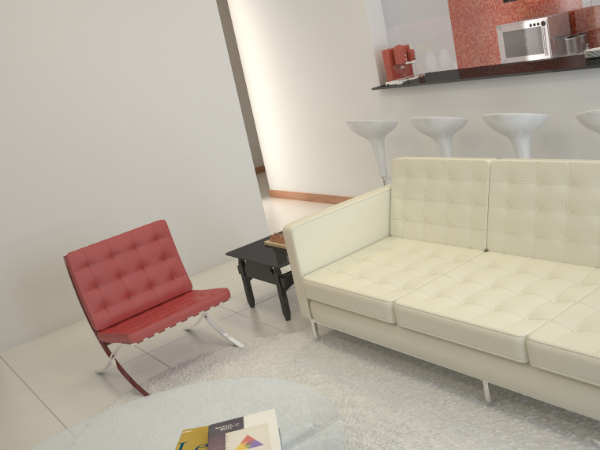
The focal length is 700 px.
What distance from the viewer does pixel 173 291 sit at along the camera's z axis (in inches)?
179

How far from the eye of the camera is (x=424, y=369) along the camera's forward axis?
11.9ft

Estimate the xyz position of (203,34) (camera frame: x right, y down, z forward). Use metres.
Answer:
(-0.82, -1.62, 5.91)

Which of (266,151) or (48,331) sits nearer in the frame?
(48,331)

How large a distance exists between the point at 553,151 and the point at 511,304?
236 cm

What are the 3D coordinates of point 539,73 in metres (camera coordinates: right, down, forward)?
(1.72, -1.09, 4.96)

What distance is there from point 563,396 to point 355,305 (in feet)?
4.05

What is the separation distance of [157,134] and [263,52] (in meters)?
2.40

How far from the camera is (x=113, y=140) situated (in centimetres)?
556

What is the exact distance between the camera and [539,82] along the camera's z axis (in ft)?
16.4

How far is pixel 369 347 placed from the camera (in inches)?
157

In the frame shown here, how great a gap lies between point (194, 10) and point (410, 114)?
6.79ft

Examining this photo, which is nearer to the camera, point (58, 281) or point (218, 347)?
point (218, 347)

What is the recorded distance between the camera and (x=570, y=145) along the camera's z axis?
495 centimetres

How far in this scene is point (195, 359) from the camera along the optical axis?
4344 mm

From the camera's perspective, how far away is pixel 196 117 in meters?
5.95

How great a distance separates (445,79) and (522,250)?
2.46 meters

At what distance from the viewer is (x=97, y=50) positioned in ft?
17.8

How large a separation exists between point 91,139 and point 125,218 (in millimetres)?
691

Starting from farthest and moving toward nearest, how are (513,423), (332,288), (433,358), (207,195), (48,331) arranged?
(207,195), (48,331), (332,288), (433,358), (513,423)

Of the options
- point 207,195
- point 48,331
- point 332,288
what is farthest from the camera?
point 207,195

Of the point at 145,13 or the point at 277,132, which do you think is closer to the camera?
the point at 145,13

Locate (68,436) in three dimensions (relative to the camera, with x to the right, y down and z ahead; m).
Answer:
(-0.95, 0.86, 2.89)
